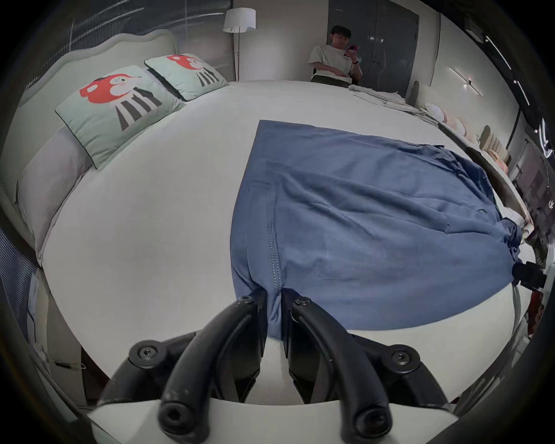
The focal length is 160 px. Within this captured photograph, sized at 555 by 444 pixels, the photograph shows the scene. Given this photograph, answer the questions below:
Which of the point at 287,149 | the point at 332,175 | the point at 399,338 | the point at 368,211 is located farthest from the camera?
the point at 287,149

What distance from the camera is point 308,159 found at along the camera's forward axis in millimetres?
243

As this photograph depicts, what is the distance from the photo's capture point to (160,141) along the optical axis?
28.4 cm

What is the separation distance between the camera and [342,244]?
0.164 metres

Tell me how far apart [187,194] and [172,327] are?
0.152 m

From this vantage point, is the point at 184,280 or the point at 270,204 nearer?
the point at 184,280

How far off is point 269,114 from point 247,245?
32.7 cm

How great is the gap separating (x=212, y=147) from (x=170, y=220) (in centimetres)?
14.8

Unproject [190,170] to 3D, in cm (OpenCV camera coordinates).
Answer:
(-12.6, -7.4, 21.0)

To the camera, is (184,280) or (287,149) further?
(287,149)

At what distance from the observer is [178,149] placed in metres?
0.250

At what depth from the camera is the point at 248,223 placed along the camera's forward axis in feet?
0.584

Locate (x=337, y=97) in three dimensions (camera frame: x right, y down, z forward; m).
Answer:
(0.252, -0.525, 0.535)

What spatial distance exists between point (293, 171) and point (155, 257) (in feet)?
0.665

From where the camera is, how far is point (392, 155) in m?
0.263

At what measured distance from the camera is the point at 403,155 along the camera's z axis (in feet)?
0.878

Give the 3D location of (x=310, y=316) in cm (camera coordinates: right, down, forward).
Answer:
(1.8, 5.2, 8.0)

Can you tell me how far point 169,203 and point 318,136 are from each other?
0.273 m

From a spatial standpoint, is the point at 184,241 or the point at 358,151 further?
the point at 358,151

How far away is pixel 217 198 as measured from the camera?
0.607 ft

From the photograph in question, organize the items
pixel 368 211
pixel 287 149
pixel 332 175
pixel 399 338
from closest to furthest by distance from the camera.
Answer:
pixel 399 338 → pixel 368 211 → pixel 332 175 → pixel 287 149

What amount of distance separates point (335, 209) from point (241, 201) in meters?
0.113

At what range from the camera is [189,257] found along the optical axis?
0.142m
